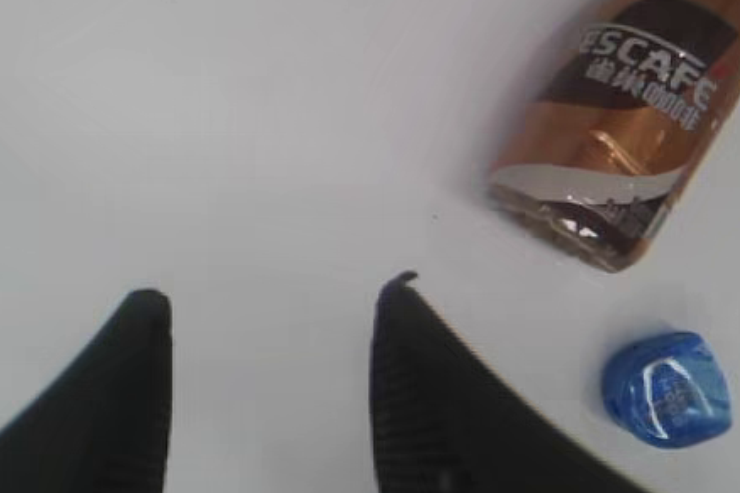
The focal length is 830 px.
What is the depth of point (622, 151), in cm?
26.7
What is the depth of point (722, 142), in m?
0.322
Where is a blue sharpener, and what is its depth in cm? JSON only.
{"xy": [666, 387], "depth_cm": 30.0}
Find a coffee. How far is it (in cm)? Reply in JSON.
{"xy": [652, 115], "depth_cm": 26.7}
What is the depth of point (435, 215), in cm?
32.4
